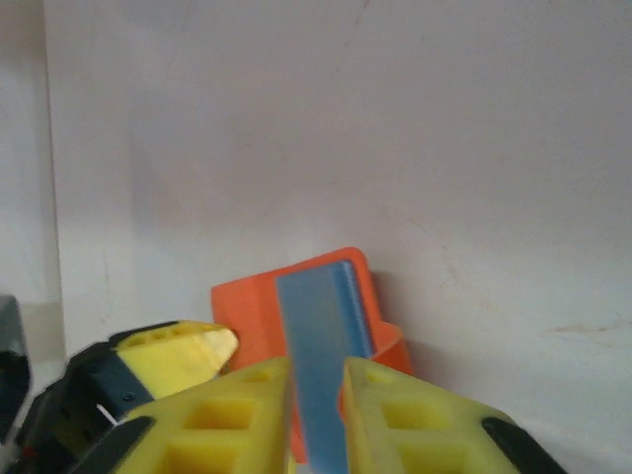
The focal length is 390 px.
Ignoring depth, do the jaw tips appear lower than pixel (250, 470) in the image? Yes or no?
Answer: No.
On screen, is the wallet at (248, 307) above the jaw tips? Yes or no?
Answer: Yes.
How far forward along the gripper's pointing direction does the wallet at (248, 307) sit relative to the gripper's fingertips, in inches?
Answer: Around 4in to go.
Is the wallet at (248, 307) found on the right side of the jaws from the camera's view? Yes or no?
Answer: no
